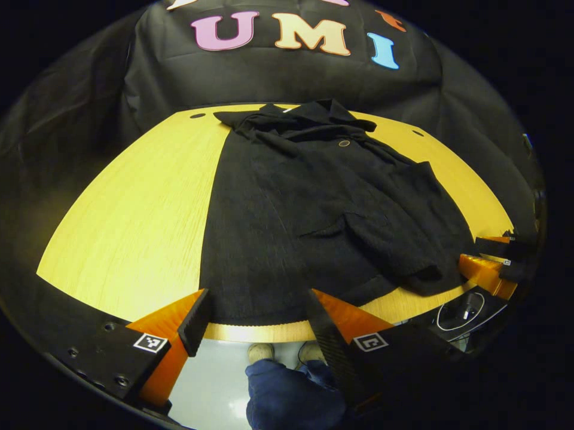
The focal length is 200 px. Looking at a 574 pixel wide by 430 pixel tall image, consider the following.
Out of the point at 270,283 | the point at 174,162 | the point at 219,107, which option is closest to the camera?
the point at 270,283

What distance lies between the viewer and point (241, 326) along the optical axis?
0.388ft

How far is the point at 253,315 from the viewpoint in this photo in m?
0.12

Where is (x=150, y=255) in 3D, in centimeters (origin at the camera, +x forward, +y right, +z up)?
(14.9, -13.3, -4.6)

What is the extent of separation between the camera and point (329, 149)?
0.27 metres

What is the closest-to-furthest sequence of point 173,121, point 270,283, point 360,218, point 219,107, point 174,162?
point 270,283, point 360,218, point 174,162, point 173,121, point 219,107

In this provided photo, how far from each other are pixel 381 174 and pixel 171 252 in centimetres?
26.1

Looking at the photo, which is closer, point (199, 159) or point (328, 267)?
point (328, 267)

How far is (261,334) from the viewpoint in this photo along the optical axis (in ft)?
0.38

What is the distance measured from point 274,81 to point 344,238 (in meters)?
0.85

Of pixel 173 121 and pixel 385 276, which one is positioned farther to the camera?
pixel 173 121

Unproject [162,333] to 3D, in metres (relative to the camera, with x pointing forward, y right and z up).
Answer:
(0.062, -0.060, -0.069)

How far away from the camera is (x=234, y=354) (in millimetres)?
558

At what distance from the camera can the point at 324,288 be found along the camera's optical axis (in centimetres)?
14.3

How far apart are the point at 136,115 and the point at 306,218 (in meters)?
0.99

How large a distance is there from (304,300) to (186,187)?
0.21 metres

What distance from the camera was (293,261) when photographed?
0.16 meters

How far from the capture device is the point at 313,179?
0.23 meters

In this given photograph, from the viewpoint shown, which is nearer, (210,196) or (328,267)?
(328,267)

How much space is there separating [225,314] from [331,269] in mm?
97

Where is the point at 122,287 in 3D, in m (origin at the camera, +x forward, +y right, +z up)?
(0.117, -0.154, -0.081)

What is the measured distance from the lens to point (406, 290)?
0.473ft

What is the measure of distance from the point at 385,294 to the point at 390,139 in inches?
17.85
